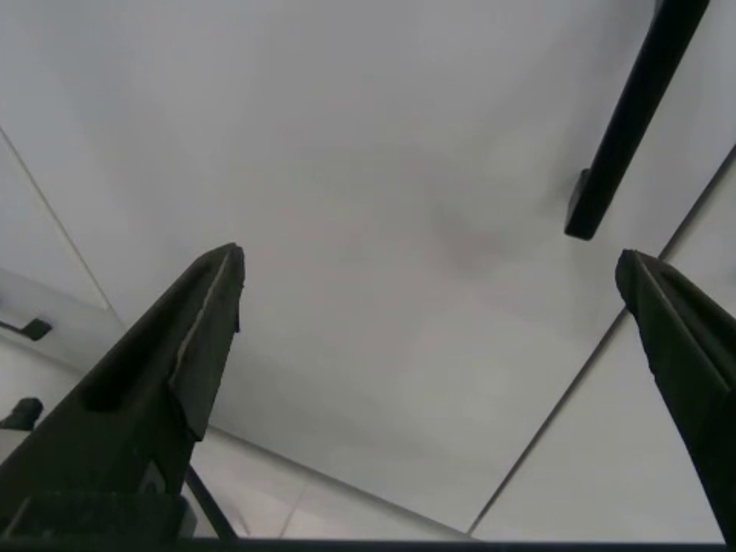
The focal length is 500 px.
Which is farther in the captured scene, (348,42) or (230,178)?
(230,178)

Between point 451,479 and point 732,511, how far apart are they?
367 millimetres

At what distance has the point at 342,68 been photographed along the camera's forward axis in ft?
0.69

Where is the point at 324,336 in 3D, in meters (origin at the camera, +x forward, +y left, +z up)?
(0.354, 0.029, -0.042)

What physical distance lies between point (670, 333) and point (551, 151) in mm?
115

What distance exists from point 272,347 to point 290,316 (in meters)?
0.05

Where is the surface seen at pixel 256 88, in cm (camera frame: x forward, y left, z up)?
(23.6, 5.1, 8.7)

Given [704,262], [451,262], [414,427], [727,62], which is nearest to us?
[727,62]

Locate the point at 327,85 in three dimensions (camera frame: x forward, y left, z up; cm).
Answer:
(21.8, 1.7, 8.3)

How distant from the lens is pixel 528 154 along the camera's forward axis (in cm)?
20.0

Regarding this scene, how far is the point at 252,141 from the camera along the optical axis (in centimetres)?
26.0

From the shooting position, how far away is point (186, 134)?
276 millimetres

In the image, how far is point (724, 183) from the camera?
175 millimetres

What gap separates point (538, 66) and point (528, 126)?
23 mm

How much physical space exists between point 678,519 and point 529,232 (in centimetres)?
25.8

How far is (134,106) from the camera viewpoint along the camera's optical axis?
0.28 metres

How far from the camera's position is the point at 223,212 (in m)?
0.31

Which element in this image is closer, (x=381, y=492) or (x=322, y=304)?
(x=322, y=304)

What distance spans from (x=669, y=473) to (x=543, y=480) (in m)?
0.09

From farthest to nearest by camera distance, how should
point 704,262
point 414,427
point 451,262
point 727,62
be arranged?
point 414,427, point 451,262, point 704,262, point 727,62

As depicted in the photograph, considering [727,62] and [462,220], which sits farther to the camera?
[462,220]

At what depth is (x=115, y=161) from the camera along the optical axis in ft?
1.05

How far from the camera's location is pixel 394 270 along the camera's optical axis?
28.1 cm
